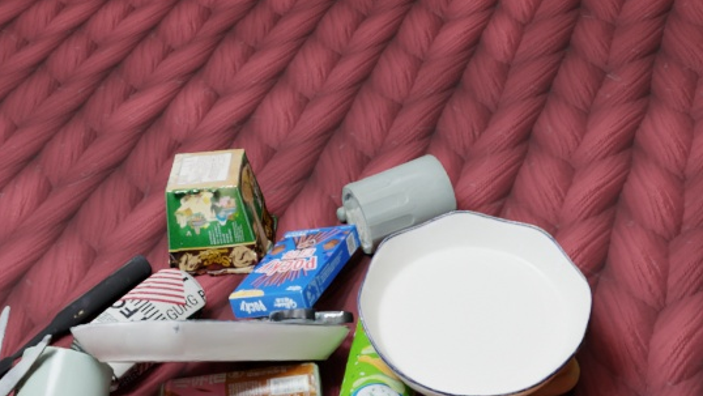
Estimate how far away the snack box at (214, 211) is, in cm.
131.9
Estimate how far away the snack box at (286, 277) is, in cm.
125.1
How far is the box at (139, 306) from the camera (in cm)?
121.0
